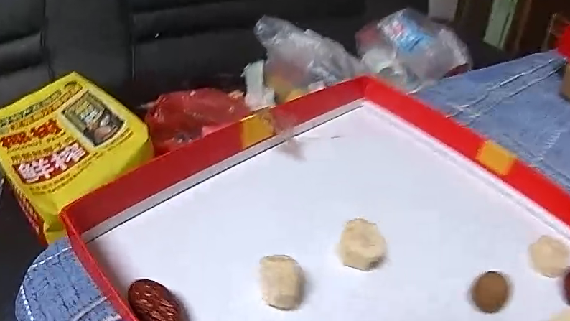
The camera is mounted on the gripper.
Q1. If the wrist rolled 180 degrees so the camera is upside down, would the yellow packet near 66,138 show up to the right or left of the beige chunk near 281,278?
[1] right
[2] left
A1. 1

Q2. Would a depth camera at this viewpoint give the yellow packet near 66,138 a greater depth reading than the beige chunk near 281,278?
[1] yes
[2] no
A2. 1

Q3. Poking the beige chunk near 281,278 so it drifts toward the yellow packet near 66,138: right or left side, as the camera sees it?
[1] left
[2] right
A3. 2

